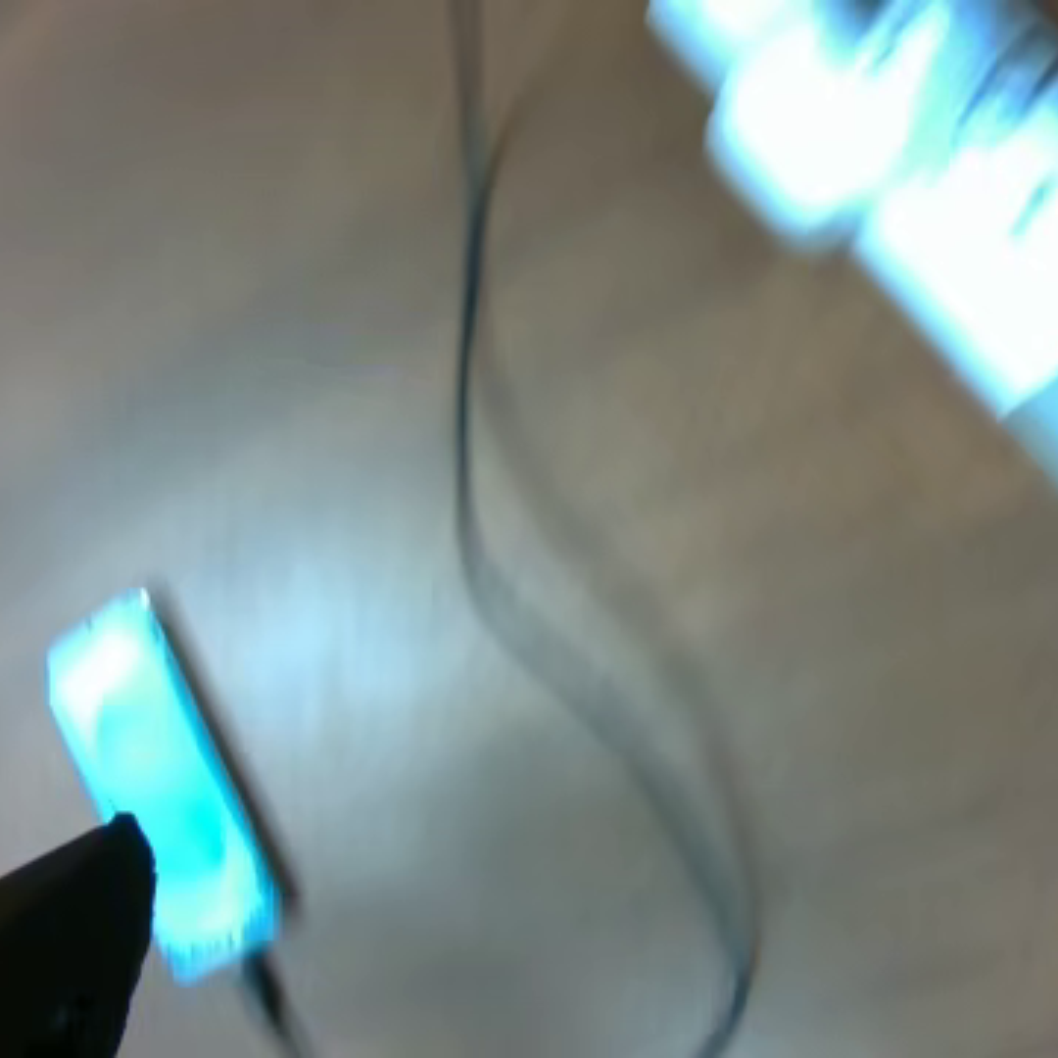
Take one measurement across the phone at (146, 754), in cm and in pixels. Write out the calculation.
Physical size: about 15.8 cm
Opposite edges: (85, 619), (239, 959)
Size in the image = sqrt((239 - 85)^2 + (959 - 619)^2) = 373 px
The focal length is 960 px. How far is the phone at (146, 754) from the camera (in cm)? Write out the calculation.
Depth = focal length * physical size / size in the image = 960 * 15.8 / 373 = 40.7 cm
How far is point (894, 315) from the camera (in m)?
0.302
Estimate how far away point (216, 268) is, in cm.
39.0
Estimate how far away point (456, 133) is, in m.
0.352
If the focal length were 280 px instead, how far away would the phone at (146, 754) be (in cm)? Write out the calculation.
Depth = focal length * physical size / size in the image = 280 * 15.8 / 373 = 11.9 cm
